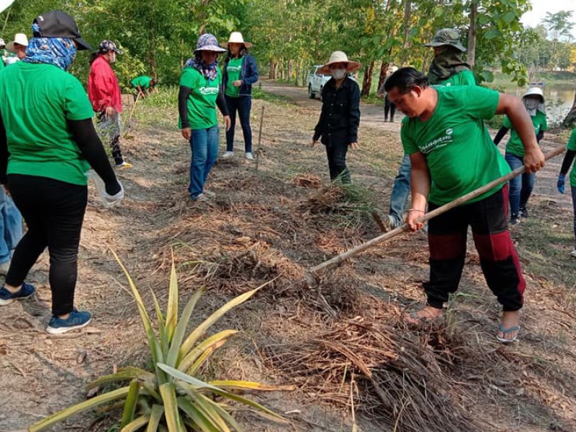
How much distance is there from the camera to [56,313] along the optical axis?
2.94m

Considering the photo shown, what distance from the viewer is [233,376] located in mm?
2599

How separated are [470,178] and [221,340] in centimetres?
173

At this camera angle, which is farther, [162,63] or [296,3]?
[296,3]

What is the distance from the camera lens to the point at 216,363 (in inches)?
101

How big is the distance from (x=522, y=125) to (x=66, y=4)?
14.8 metres

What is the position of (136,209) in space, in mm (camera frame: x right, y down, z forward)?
(-1641, -75, 5640)

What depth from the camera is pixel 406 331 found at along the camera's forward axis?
313 cm

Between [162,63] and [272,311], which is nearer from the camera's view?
[272,311]

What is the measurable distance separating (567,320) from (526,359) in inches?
32.9

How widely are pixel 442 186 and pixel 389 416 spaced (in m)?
1.38

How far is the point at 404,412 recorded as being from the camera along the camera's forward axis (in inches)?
102

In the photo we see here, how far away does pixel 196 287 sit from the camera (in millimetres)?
3571

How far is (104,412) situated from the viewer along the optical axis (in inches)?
89.4

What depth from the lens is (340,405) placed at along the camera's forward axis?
2.61m

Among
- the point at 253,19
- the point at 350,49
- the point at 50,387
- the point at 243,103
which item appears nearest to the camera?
the point at 50,387

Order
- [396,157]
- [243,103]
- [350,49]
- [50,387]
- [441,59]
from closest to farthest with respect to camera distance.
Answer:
[50,387]
[441,59]
[243,103]
[396,157]
[350,49]

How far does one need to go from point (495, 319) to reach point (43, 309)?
2996 millimetres

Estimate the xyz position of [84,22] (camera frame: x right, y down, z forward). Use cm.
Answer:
(-564, -537, 1416)

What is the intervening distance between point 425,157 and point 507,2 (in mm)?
4133

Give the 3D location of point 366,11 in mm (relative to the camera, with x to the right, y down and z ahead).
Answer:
(2269, -5949, 15215)

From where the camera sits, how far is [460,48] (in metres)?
4.49

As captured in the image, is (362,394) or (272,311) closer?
(362,394)
